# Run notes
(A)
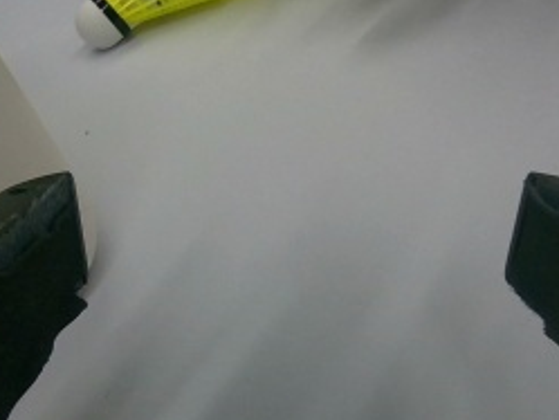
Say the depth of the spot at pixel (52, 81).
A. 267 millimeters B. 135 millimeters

A

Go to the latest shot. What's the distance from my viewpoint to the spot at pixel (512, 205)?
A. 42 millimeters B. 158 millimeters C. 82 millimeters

B

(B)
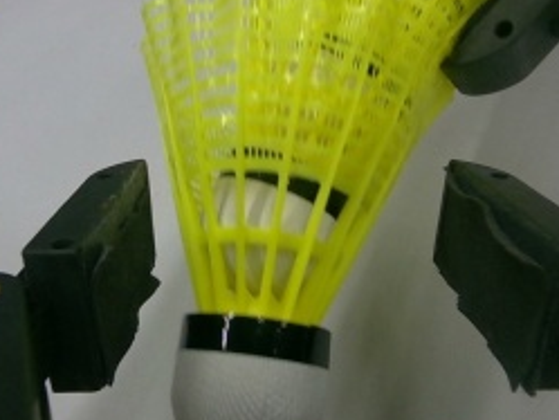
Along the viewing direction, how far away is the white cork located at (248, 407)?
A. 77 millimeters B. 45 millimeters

A

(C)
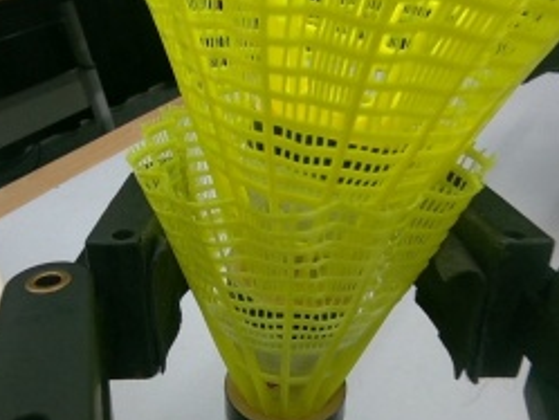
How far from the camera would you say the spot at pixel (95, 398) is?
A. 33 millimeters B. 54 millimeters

B

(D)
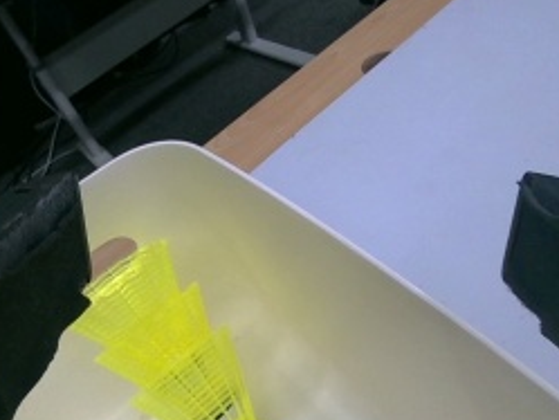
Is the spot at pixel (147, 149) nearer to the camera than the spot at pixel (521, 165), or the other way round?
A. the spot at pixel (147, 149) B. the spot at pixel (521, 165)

A

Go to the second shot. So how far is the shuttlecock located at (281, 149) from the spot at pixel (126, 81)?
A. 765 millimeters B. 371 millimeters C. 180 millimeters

C

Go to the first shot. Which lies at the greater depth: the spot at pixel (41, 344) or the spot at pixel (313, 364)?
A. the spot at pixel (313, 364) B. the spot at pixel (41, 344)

A

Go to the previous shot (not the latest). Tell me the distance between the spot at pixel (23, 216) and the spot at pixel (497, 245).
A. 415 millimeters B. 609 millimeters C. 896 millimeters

A

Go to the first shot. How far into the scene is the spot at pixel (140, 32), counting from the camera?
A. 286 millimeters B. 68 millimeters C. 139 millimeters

A

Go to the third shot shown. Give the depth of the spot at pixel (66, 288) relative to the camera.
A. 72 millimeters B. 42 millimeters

A

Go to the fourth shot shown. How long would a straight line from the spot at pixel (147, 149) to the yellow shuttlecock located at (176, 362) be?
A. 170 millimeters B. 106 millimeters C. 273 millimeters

B

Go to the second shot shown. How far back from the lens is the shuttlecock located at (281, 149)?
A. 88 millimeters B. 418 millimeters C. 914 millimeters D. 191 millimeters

A

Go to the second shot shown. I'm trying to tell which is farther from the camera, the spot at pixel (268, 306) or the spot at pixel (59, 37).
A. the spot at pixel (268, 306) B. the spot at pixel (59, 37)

B

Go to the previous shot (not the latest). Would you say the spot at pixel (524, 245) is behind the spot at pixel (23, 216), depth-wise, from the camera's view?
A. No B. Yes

A

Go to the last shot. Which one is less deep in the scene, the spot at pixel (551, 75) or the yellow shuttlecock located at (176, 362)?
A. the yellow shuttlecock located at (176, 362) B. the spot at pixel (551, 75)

A

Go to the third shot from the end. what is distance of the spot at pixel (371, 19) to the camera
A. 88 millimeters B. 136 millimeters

A

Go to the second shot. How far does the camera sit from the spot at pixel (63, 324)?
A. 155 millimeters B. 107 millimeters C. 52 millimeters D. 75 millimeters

D

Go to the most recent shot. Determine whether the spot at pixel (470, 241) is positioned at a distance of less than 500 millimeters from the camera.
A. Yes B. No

A

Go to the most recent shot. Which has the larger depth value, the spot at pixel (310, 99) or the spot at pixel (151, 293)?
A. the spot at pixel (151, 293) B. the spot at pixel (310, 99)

B

